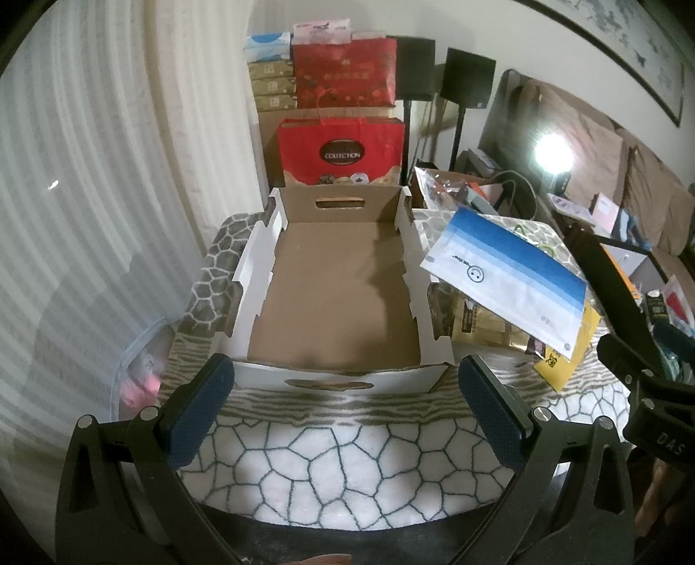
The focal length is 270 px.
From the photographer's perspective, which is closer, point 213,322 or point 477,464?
point 477,464

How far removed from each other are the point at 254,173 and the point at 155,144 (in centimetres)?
37.2

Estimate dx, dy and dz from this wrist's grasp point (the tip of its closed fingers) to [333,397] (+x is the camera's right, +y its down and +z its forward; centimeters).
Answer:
(-0.8, 7.3, 9.8)

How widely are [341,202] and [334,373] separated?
257 mm

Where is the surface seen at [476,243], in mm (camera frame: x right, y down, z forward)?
(135, -36, 243)

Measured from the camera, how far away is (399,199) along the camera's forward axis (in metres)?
0.346

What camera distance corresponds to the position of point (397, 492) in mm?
166

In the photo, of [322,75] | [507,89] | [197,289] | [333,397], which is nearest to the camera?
[333,397]

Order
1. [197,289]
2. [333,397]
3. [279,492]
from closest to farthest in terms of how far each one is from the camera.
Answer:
[279,492] → [333,397] → [197,289]

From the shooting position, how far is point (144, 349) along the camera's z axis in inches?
16.00

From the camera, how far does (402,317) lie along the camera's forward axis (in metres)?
0.281

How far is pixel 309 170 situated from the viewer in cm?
66.6

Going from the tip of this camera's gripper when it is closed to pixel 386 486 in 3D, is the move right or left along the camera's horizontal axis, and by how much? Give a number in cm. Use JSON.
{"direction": "right", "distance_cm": 3.7}

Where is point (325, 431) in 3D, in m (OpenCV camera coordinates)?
(-0.015, 0.133, 0.206)

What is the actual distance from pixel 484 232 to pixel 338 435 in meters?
0.244

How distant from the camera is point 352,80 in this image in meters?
0.575

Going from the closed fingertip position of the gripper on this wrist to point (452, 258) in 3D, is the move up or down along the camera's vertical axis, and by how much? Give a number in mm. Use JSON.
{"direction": "up", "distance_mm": 55}

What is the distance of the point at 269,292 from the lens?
0.302 meters

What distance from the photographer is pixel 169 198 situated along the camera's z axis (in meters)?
0.367

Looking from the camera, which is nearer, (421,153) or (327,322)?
(327,322)

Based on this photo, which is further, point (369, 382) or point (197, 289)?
point (197, 289)

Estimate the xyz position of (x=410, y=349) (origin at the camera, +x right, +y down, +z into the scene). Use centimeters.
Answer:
(6.8, 7.0, 25.4)

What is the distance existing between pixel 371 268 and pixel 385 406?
0.167 meters

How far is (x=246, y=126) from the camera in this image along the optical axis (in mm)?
580

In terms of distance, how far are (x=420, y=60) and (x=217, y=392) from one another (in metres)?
1.033

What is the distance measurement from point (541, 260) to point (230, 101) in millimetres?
685

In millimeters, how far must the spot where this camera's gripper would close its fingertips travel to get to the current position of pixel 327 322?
150
